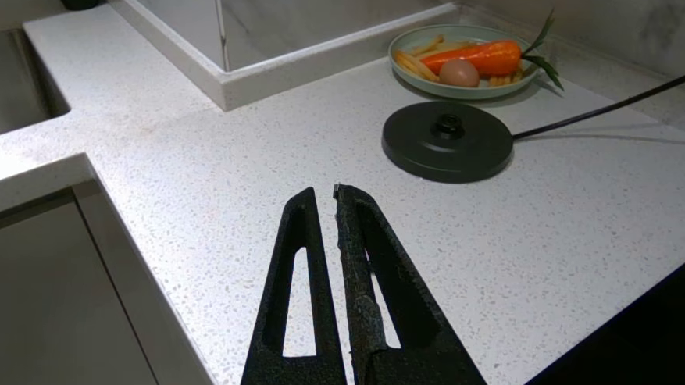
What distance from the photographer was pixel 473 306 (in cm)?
41.1

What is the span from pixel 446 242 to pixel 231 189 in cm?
22.2

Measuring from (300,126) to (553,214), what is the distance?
0.296 meters

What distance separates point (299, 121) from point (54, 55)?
0.448 metres

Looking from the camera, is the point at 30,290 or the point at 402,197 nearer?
the point at 402,197

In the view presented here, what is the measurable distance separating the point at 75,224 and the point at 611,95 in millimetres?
706

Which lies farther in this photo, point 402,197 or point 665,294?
point 402,197

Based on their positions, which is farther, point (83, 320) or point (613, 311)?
point (83, 320)

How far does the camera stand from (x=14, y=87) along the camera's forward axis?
3.013ft

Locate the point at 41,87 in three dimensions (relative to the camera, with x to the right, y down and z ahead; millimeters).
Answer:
(-583, -204, 921)

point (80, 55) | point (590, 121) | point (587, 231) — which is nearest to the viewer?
point (587, 231)

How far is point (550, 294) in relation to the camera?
1.393 feet

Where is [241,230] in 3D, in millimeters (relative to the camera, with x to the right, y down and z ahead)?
(-97, 37, 470)

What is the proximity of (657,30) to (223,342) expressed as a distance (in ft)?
1.982

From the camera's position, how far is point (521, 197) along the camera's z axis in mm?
518

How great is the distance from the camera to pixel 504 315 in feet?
1.331

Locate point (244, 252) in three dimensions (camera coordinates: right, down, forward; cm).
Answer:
(-9.1, 5.5, 44.8)

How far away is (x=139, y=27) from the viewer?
2.698ft

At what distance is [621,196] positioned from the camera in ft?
1.713

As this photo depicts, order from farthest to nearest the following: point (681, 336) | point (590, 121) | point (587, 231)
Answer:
point (590, 121) > point (587, 231) > point (681, 336)

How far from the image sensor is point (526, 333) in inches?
15.50

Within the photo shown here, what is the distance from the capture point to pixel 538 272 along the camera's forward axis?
1.451 feet

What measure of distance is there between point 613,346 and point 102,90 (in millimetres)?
662
